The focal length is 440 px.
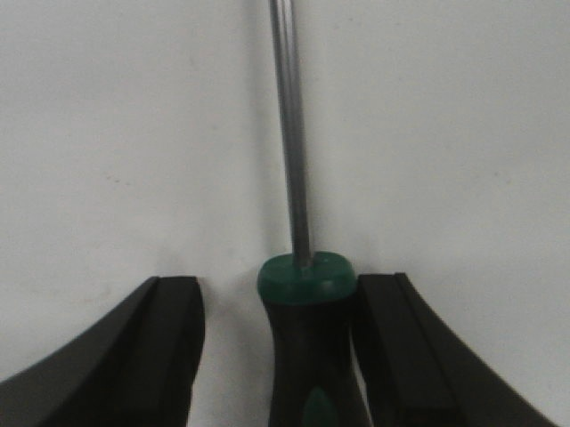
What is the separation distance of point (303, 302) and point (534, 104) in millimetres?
92

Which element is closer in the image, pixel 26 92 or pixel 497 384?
pixel 497 384

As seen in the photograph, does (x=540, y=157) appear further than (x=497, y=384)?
Yes

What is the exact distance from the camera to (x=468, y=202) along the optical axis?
5.33 inches

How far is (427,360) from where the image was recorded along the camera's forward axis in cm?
7.9

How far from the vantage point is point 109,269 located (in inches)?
5.28

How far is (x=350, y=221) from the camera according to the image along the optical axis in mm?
135

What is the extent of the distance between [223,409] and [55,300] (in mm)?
62

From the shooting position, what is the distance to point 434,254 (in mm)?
136

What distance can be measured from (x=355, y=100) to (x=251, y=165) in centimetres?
3.6

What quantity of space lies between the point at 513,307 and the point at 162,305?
0.362ft

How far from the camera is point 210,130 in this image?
5.08 inches

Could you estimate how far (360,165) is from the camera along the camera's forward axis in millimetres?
133

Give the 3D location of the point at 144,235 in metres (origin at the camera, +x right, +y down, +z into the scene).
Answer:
(-0.039, 0.013, 0.133)

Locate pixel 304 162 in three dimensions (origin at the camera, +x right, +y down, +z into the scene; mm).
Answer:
(8, -9, 121)

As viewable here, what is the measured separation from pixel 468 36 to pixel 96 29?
0.344 ft

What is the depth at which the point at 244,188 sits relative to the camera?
0.431 ft

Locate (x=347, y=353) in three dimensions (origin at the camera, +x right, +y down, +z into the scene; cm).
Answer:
(1.8, 3.9, 10.7)

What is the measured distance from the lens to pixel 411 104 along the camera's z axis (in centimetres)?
13.1

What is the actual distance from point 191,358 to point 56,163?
0.230ft
